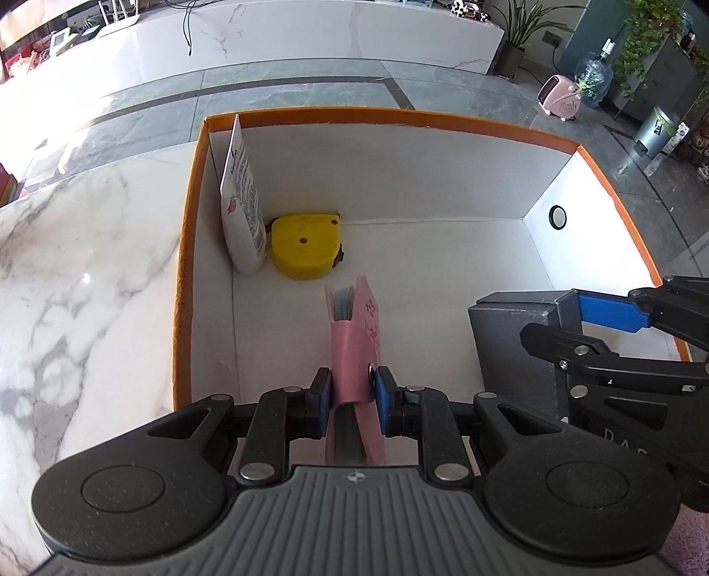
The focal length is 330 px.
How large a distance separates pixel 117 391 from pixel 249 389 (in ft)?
0.31

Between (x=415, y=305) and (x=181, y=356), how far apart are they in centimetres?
16.5

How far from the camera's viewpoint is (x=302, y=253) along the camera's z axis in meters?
0.21

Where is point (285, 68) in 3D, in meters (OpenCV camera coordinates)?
(-0.261, -0.851, 1.002)

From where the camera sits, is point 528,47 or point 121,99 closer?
point 121,99

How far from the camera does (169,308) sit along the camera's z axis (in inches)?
7.95

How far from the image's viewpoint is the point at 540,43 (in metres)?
1.27

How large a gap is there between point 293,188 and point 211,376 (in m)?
0.13

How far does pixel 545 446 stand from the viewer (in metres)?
0.06

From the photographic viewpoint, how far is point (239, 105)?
873 millimetres

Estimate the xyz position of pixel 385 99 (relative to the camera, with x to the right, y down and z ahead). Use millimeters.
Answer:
(102, -670, 983)

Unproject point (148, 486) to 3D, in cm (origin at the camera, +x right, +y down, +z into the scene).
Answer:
(-4.0, 3.7, 4.7)

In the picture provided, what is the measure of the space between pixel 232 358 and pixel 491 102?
142.8 cm

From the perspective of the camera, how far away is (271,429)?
0.250ft

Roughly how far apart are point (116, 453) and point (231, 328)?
0.447 feet

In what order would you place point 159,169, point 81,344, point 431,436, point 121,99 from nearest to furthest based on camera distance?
point 431,436 → point 81,344 → point 159,169 → point 121,99

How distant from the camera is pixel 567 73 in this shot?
1429 mm

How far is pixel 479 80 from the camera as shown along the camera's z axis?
1211mm

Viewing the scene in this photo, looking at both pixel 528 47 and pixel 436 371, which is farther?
pixel 528 47

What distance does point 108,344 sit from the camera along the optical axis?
182mm

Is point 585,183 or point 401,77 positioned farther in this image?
point 401,77

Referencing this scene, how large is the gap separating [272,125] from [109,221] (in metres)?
0.18

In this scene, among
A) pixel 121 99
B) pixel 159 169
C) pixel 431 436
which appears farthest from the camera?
pixel 121 99
